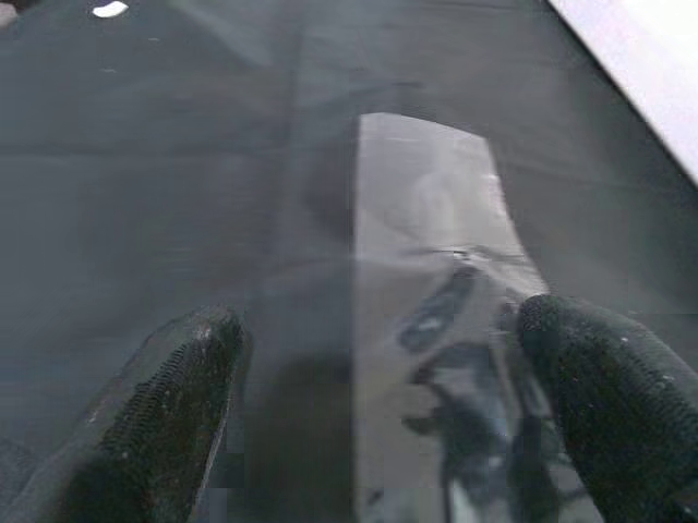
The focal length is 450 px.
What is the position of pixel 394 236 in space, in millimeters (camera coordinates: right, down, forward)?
(13, -8, 141)

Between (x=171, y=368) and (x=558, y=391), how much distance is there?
2.77 inches

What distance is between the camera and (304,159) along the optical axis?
0.17m

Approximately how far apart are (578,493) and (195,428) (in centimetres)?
7.5

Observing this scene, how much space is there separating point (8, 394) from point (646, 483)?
12.7 centimetres

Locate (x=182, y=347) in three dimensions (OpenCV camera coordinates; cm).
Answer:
(-2.9, 1.4, 7.5)

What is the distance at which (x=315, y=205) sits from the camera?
6.06 inches

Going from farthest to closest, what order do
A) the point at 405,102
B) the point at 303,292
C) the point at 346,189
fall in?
the point at 405,102, the point at 346,189, the point at 303,292

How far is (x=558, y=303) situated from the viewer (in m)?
0.09

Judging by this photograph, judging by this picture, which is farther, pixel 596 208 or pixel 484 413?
pixel 596 208

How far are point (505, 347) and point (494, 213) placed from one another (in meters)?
0.06

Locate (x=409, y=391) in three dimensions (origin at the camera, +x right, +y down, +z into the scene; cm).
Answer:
(1.3, 3.0, 10.3)

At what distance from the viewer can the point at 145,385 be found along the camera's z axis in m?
0.07

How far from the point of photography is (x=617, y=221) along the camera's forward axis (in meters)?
0.17

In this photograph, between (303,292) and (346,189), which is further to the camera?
(346,189)

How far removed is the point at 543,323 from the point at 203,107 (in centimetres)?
16.2

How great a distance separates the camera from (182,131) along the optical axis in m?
0.17

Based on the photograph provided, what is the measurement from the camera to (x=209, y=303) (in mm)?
127

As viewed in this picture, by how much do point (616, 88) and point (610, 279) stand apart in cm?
15.5

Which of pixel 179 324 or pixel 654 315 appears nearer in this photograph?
pixel 179 324

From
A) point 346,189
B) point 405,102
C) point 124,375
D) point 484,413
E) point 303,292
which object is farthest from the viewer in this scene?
point 405,102

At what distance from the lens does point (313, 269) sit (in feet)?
0.44

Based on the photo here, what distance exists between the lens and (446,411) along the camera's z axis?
3.97 inches
